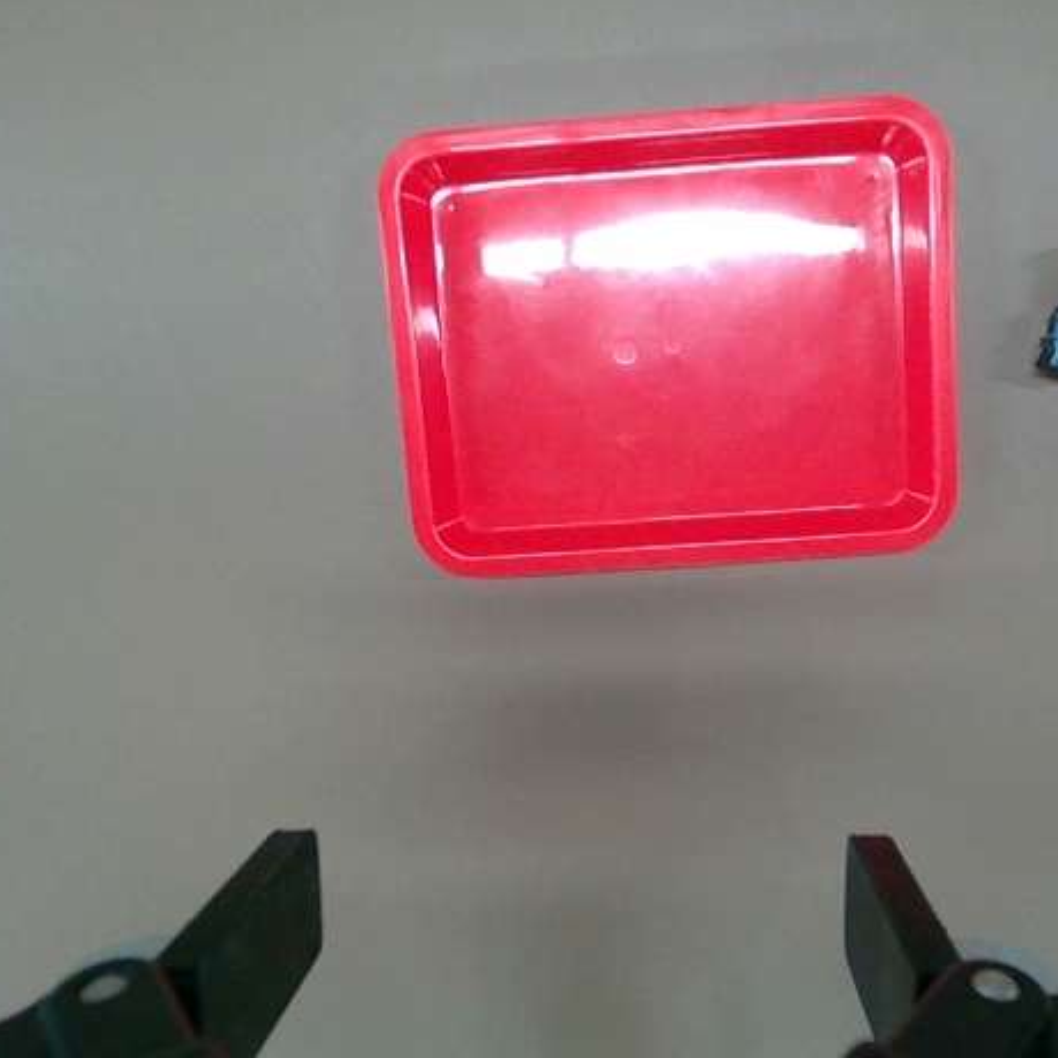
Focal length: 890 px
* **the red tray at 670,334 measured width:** 33cm
